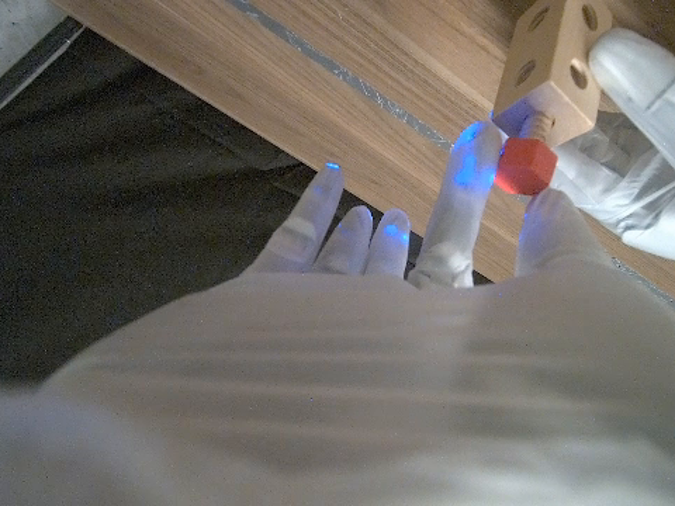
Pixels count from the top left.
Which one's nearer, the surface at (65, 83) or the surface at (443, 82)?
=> The surface at (443, 82) is in front.
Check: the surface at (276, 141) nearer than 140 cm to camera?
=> Yes
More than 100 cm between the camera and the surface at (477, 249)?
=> No
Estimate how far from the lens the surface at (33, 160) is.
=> Close to 55.3 cm.
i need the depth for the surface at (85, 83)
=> Roughly 58.1 cm.
